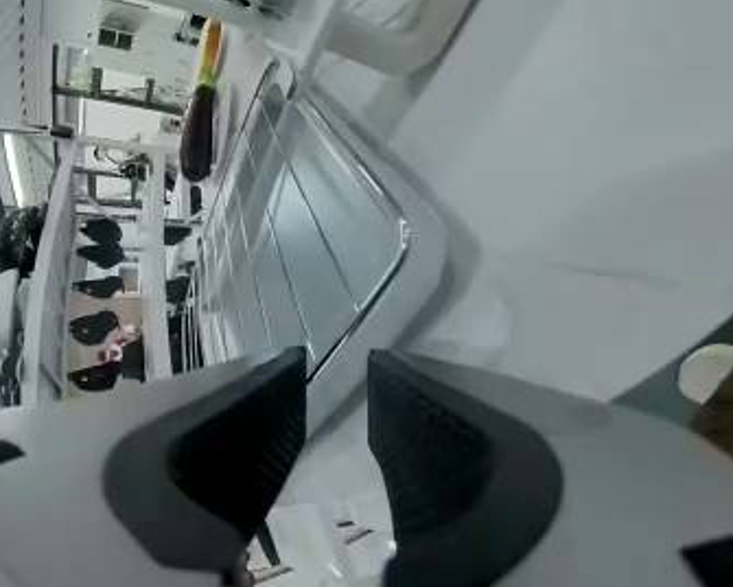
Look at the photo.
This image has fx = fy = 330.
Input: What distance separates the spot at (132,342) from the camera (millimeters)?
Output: Somewhere near 1542 mm.
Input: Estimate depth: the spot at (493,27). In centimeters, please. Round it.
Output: Somewhere near 9 cm.
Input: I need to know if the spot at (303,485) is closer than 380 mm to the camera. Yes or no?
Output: Yes
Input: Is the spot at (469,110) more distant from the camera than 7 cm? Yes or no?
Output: Yes
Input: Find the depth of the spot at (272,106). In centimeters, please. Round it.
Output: Roughly 23 cm.
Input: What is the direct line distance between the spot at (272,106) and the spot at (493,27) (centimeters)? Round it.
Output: About 19 cm, straight-line.
